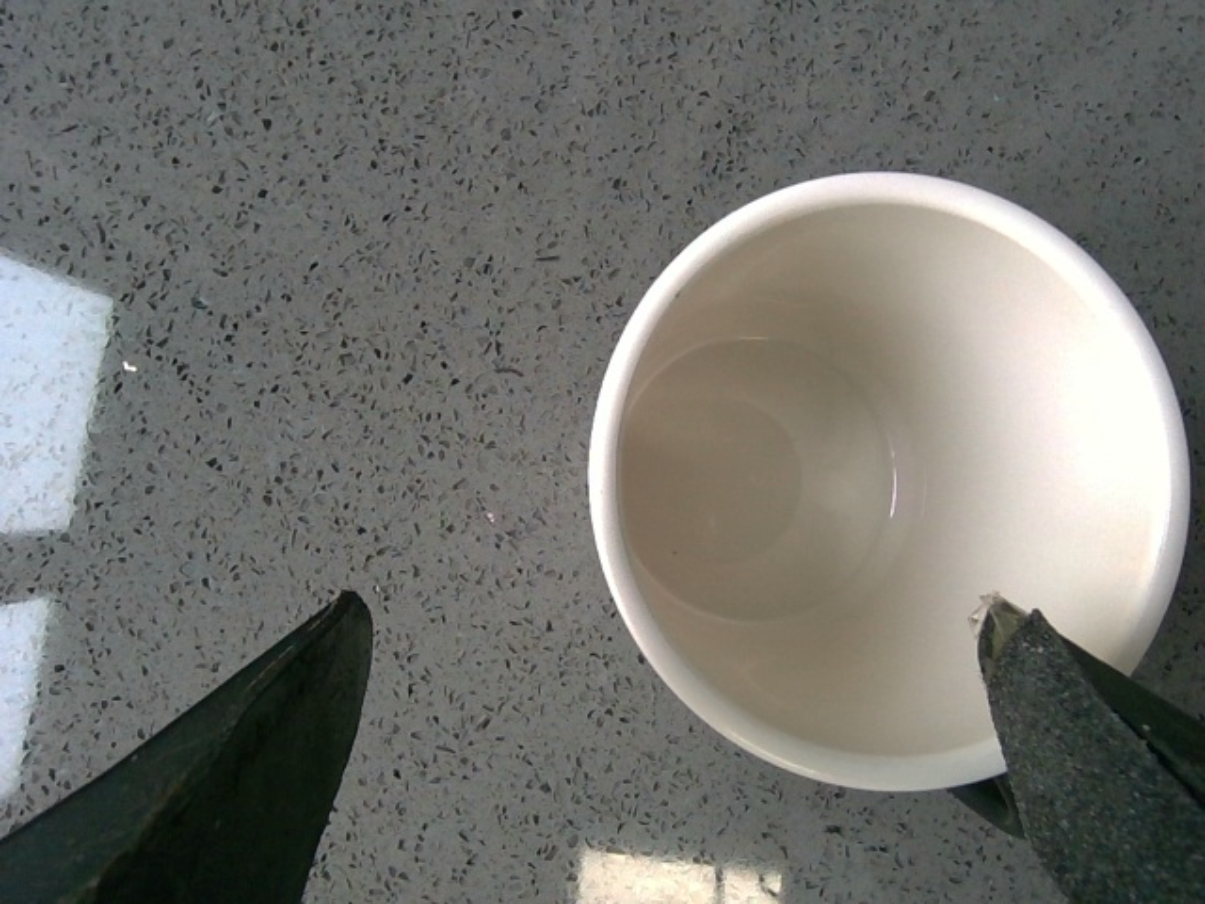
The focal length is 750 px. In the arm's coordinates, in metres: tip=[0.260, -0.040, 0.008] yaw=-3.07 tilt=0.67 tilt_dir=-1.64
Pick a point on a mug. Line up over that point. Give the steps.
Mug: at (885, 405)
Where the gripper would land: (654, 616)
Offset right in the image ≈ 0.074 m
Offset up in the image ≈ 0.050 m
Image right, in the arm's axes = (cos(yaw), sin(yaw)) = (cos(-3.07), sin(-3.07)) = (-0.997, -0.072)
Image up, in the arm's axes = (-sin(yaw), cos(yaw)) = (0.072, -0.997)
Move = offset right × image right + offset up × image up = 0.074 × (-0.997, -0.072) + 0.050 × (0.072, -0.997) = (-0.070, -0.055) m
Goal = tip + move = (0.260, -0.040) + (-0.070, -0.055) = (0.190, -0.095) m
Distance to move = √((-0.070)² + (-0.055)²) = 0.089 m
Lined up to begin with (within 0.02 m)? 0.089 ≥ 0.02, so no
